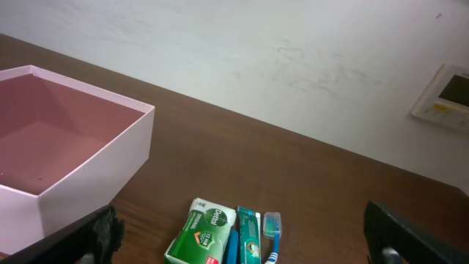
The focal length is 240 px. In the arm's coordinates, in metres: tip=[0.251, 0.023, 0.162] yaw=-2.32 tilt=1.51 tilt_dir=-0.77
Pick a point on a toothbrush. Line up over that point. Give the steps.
Toothbrush: pixel (272, 221)
Where the gripper would land: below the picture
Offset right in the picture ≈ 0.100 m
Offset up in the picture ≈ 0.156 m
Picture right, in the arm's axes = (cos(yaw), sin(yaw)) = (cos(-2.32), sin(-2.32)) = (-0.681, -0.732)
Picture up, in the arm's axes = (-sin(yaw), cos(yaw)) = (0.732, -0.681)
Move = offset right × picture right + offset up × picture up = 0.100 × (-0.681, -0.732) + 0.156 × (0.732, -0.681) = (0.046, -0.179) m
New position = tip + move = (0.251, 0.023) + (0.046, -0.179) = (0.297, -0.156) m
Length of the move = √(0.046² + (-0.179)²) = 0.185 m
Lined up before the move (within 0.02 m)? 0.185 ≥ 0.02, so no
